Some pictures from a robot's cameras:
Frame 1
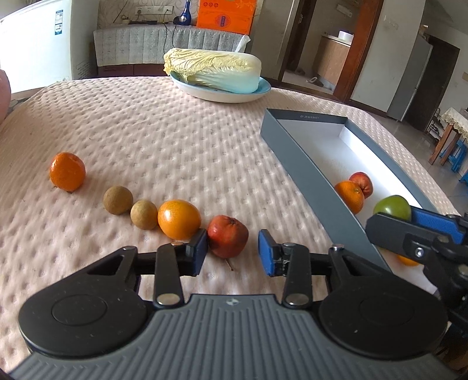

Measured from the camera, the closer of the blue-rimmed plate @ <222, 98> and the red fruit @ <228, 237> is the red fruit.
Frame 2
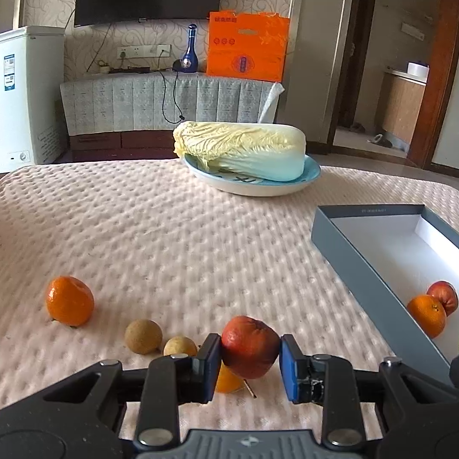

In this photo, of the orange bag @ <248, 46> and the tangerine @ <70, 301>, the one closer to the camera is the tangerine.
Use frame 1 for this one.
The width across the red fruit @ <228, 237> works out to 3 centimetres.
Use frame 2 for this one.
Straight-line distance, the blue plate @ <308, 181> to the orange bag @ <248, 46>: 139 centimetres.
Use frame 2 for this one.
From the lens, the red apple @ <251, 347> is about 14 centimetres away.
